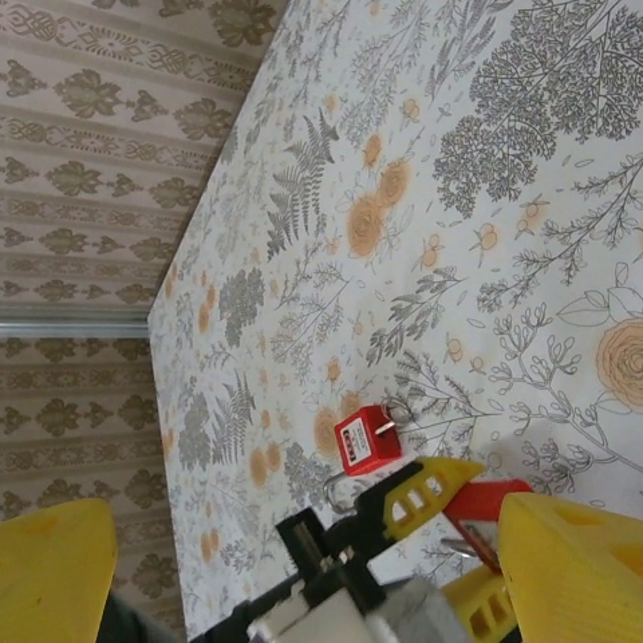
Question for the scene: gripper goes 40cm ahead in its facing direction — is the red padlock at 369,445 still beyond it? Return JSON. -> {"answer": false}
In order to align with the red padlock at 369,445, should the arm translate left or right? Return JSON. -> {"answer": "right"}
